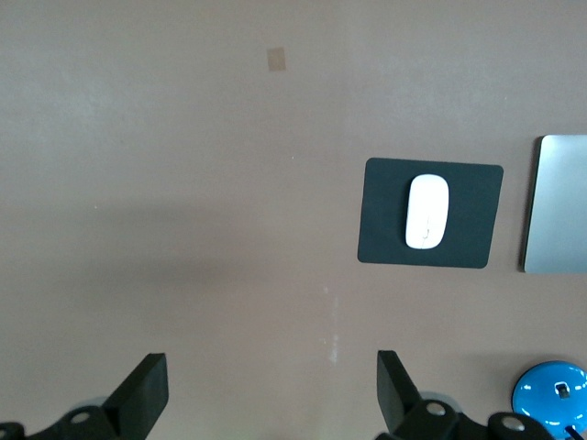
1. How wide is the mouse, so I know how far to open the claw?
Around 59 mm
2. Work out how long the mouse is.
Around 111 mm
